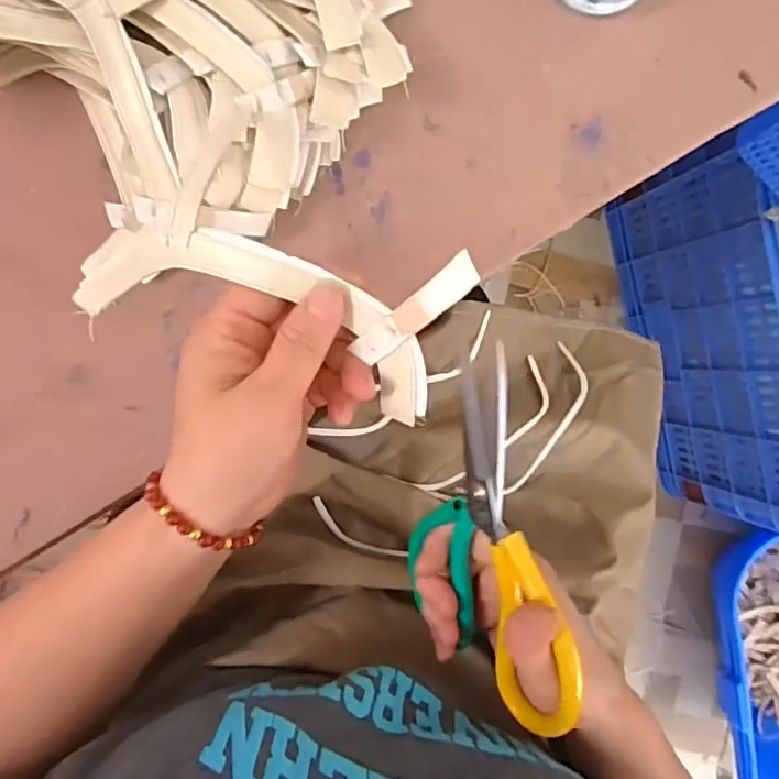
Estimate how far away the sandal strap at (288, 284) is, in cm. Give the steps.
Opposite edges: (83, 263), (426, 383)
Real span ≈ 15.7 cm
Apparent span = sqrt((426 - 83)^2 + (383 - 263)^2) = 363 px
Focal length ≈ 620 px
Distance from the camera = focal length * real span / apparent span = 620 * 15.7 / 363 = 26.8 cm
